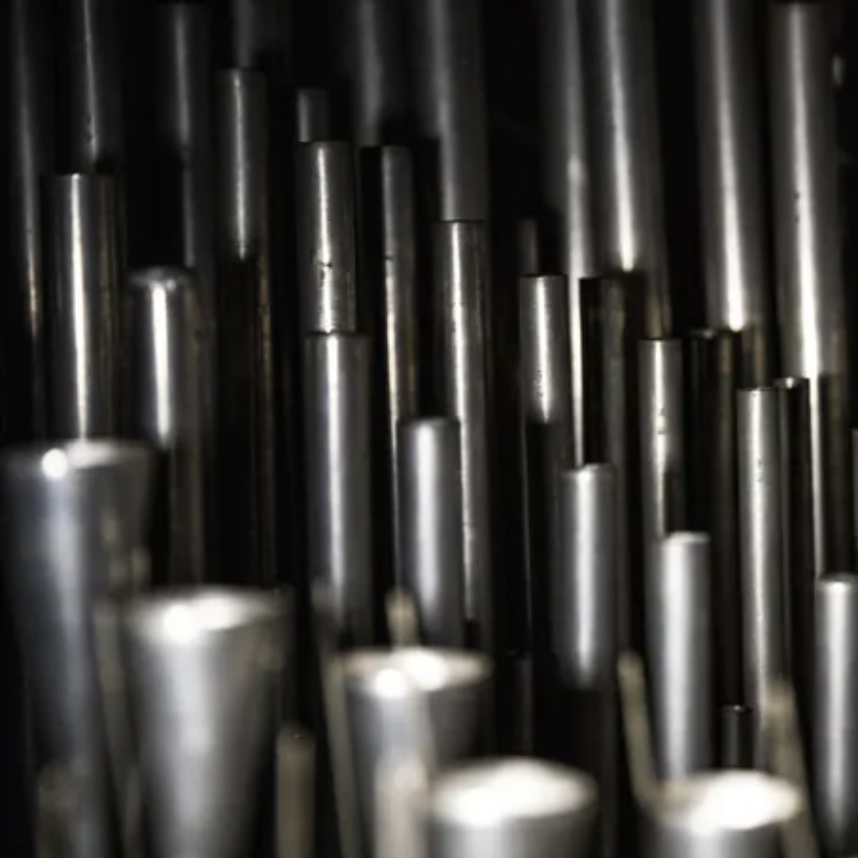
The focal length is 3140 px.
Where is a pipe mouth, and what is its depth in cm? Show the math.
Position in the image: (509, 792)
Endpoints: (431, 798), (596, 789)
Span in the image = sqrt((596 - 431)^2 + (798 - 789)^2) = 165 px
True span: about 4.0 cm
Distance = focal length * true span / span in the image = 3140 * 4.0 / 165 = 76.1 cm
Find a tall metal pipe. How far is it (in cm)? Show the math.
Position in the image: (171, 412)
Endpoints: (155, 269), (186, 583)
Span in the image = sqrt((186 - 155)^2 + (583 - 269)^2) = 316 px
True span: about 8.5 cm
Distance = focal length * true span / span in the image = 3140 * 8.5 / 316 = 84.5 cm
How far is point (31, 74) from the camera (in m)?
0.959
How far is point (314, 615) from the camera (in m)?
0.872
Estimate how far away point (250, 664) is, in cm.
77.4
